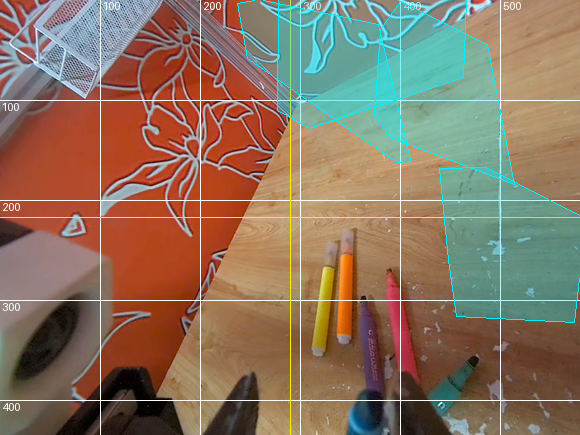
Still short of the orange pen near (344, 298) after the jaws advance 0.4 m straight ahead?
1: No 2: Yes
1
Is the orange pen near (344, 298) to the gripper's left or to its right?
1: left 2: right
2
